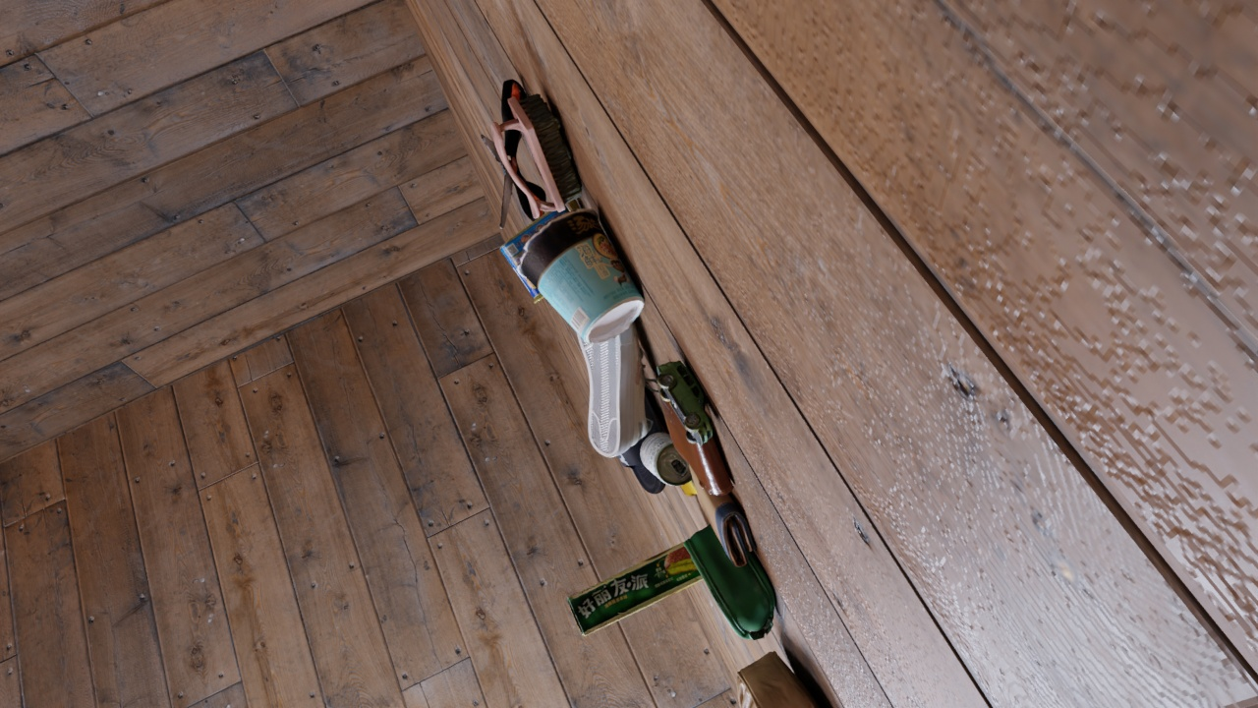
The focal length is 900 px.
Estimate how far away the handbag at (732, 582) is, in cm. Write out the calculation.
Edges: (706, 527), (768, 633)
True size ≈ 15.0 cm
Size in pixels = √((768 − 706)² + (633 − 527)²) = 123 px
Distance from the camera = focal length × true size ÷ size in pixels = 900 × 15.0 ÷ 123 = 109.8 cm
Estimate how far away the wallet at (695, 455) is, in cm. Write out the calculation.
Edges: (660, 391), (725, 496)
True size ≈ 13.5 cm
Size in pixels = √((725 − 660)² + (496 − 391)²) = 123 px
Distance from the camera = focal length × true size ÷ size in pixels = 900 × 13.5 ÷ 123 = 98.8 cm
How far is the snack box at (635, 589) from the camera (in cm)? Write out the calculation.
Edges: (574, 619), (693, 560)
True size ≈ 19.6 cm
Size in pixels = √((693 − 574)² + (619 − 560)²) = 133 px
Distance from the camera = focal length × true size ÷ size in pixels = 900 × 19.6 ÷ 133 = 132.6 cm
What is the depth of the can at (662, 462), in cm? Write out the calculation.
Edges: (648, 435), (680, 485)
True size ≈ 8.0 cm
Size in pixels = √((680 − 648)² + (485 − 435)²) = 59 px
Distance from the camera = focal length × true size ÷ size in pixels = 900 × 8.0 ÷ 59 = 122.0 cm
